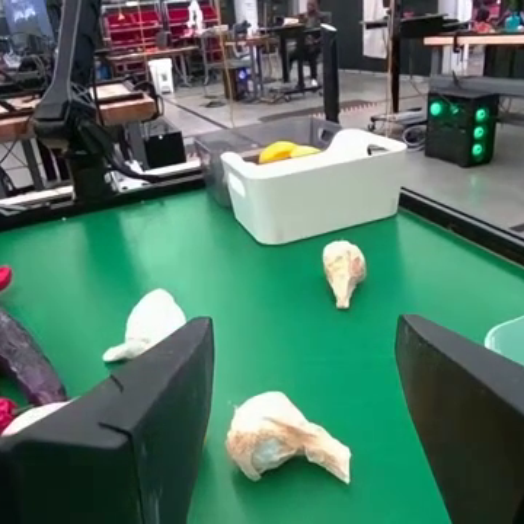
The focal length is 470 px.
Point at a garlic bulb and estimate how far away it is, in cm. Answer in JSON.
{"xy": [274, 435], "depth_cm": 25.0}
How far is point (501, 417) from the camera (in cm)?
6.6
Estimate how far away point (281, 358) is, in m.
0.355
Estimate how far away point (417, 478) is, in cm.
25.1
